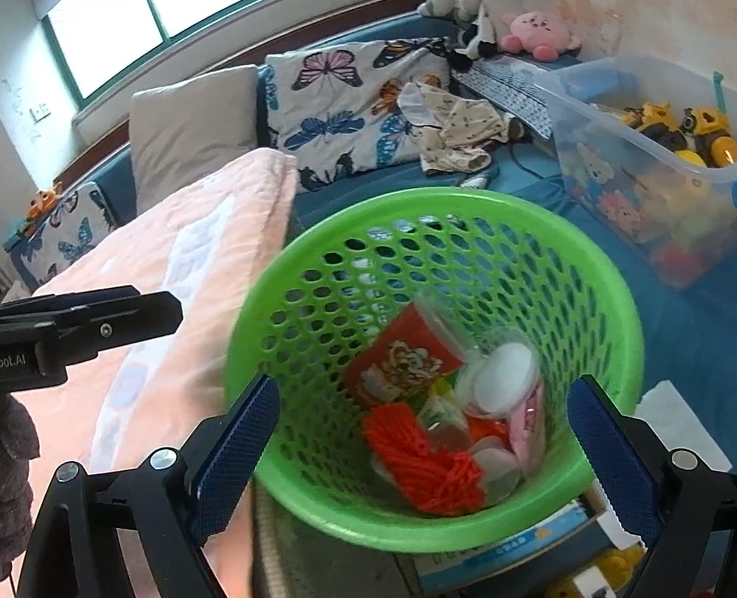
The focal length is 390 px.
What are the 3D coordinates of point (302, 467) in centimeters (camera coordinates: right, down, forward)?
(-4.2, 10.2, 21.7)

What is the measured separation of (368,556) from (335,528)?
0.144 m

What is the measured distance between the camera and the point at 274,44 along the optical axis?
1.262 m

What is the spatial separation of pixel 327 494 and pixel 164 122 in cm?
128.3

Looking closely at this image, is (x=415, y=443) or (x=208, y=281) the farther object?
(x=208, y=281)

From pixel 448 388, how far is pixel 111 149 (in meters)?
1.765

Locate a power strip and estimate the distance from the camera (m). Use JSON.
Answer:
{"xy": [590, 582], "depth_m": 0.264}

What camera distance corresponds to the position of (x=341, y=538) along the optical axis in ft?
0.533

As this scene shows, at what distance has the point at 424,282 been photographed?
0.370 m

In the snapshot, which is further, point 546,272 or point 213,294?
point 213,294

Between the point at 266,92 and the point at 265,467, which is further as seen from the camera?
the point at 266,92

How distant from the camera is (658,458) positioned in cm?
6.2

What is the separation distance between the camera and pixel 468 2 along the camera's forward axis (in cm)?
87.9

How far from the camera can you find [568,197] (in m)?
0.685

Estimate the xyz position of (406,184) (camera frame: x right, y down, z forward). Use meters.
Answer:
(0.090, -0.280, 0.907)

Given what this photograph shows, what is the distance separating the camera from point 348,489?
24.6 centimetres

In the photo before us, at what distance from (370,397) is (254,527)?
0.575 feet

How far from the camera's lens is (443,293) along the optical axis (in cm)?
37.6
